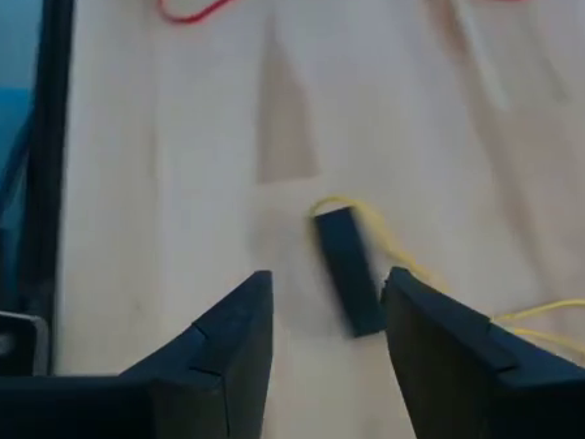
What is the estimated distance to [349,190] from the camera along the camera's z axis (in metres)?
0.205

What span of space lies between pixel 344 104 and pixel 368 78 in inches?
0.81

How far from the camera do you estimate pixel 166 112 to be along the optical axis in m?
0.231

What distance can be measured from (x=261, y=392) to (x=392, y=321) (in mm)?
32

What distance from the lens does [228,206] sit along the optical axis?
20.9 cm

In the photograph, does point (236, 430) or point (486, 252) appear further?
point (486, 252)

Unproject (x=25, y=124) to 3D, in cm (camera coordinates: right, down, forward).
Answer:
(-15.2, -5.4, 23.9)

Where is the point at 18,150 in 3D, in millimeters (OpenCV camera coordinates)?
(-152, -38, 233)

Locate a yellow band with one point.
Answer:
(546, 318)

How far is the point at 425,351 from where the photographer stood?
0.078 metres

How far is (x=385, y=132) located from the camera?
0.214m

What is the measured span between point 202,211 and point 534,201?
0.517 feet

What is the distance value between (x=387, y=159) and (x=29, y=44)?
9.06 inches

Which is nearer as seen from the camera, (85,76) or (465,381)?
(465,381)

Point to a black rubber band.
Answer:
(347, 267)

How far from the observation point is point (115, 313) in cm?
19.6

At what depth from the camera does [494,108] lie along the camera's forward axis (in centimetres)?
21.3

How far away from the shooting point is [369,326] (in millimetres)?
169

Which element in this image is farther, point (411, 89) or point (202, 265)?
point (411, 89)
